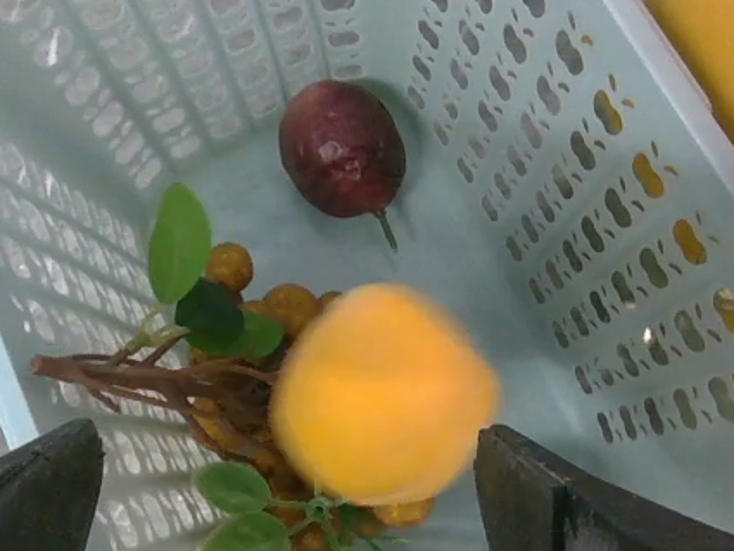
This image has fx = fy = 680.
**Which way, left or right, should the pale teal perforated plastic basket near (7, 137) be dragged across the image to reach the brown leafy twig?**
Right

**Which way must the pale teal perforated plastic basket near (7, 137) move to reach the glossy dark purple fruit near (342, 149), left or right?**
Right

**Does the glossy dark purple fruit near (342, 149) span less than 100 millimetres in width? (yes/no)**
Yes

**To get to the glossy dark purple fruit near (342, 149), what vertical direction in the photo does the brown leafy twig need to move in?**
Up

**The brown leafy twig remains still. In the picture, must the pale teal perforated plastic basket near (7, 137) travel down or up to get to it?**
Down

